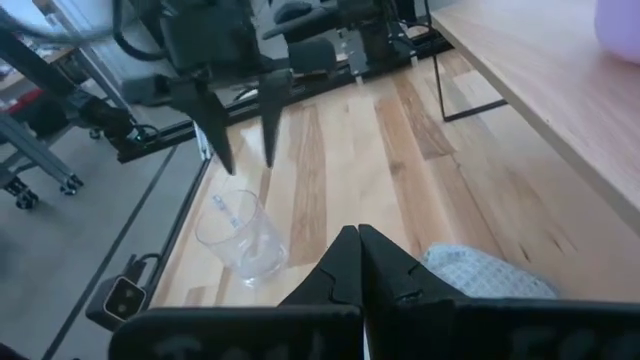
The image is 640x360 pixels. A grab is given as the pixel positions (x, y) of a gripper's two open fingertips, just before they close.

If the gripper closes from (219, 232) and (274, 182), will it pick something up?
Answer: No

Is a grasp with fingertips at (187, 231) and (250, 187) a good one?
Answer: No

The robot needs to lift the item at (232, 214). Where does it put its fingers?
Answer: [[200, 255], [267, 202]]

